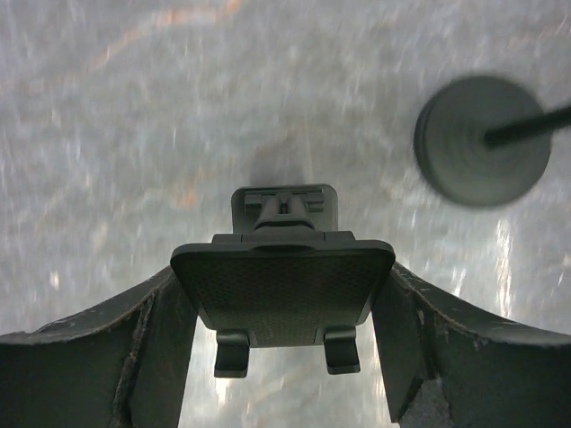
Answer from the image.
The estimated depth of the point at x=317, y=94 from the camera is 29 centimetres.
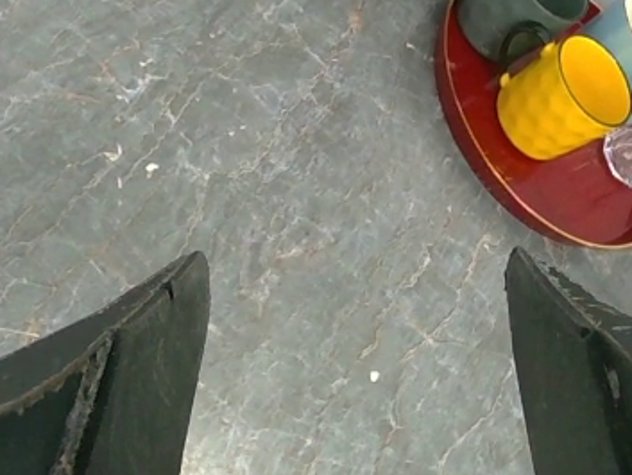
The estimated depth of the point at x=473, y=459 from the camera is 51 centimetres.
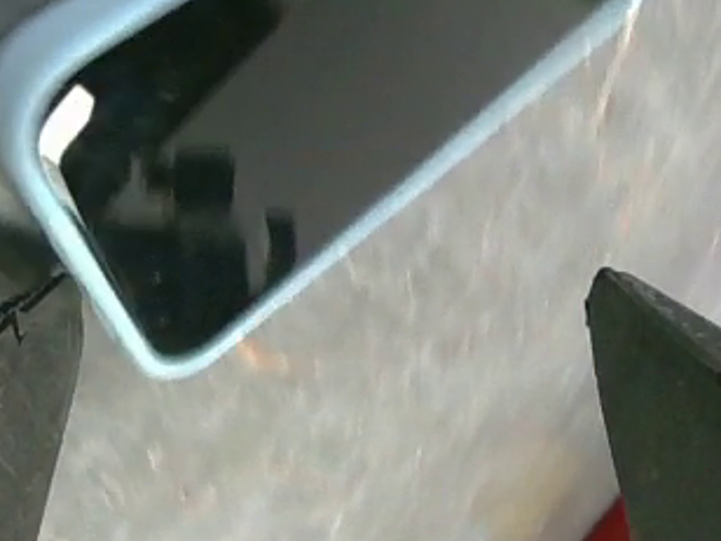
The estimated depth of the point at x=701, y=223 from the camera is 42 centimetres.
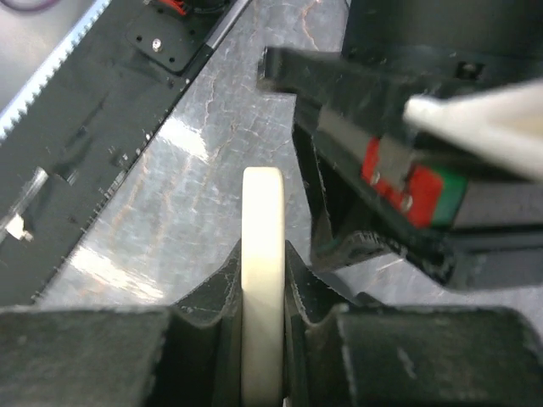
The estimated depth of the point at x=86, y=359 from the camera is 3 centimetres.
